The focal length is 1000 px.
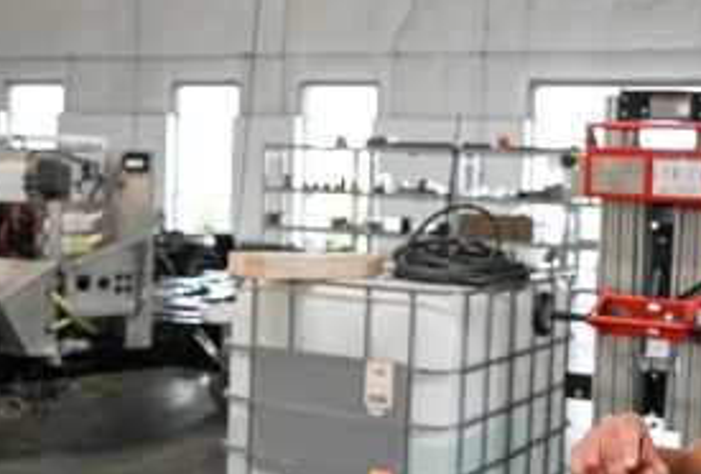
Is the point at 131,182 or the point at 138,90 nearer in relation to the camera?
the point at 131,182

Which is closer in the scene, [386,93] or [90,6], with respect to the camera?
[386,93]

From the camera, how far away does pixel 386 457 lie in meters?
3.23

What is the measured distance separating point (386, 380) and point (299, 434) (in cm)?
39

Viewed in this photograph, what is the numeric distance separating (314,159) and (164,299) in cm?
558

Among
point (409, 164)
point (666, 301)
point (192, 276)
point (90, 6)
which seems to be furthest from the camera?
point (90, 6)

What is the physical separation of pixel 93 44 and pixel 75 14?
20.6 inches

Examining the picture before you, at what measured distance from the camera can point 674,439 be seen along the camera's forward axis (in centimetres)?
315

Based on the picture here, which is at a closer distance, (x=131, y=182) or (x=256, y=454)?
(x=256, y=454)

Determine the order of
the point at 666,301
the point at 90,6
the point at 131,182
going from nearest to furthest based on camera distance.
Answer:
the point at 666,301, the point at 131,182, the point at 90,6

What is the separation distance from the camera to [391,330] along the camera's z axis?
3.20m

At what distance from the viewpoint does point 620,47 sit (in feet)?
32.1

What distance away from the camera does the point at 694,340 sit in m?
3.11

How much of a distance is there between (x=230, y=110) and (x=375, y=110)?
2081 millimetres

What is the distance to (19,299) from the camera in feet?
15.7

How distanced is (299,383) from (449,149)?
5638 mm

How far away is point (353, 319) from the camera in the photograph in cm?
327

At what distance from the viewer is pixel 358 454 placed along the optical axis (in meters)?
3.29

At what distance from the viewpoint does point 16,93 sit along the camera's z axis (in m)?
14.4

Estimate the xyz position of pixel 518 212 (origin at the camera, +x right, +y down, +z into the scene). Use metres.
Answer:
(1.65, -0.24, 9.67)

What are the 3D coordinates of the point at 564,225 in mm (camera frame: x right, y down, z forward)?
(2029, -109, 9306)

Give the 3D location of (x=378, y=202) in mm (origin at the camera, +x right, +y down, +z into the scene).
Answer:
(328, -379, 11130)

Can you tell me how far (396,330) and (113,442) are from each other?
2.89 meters
